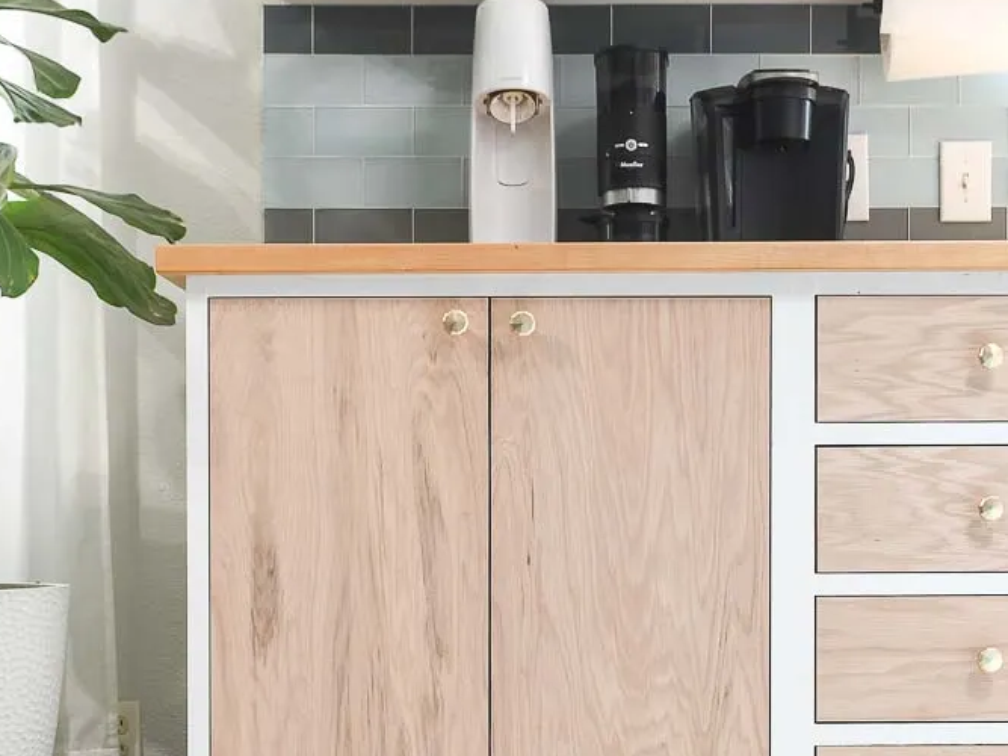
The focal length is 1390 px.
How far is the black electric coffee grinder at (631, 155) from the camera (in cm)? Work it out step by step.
Endpoints: (631, 45), (631, 241)
Real span: about 29.0 cm
Span in pixels = 241 - 45 = 196 px
Depth = focal length * real span / span in pixels = 1390 * 29.0 / 196 = 205.7 cm
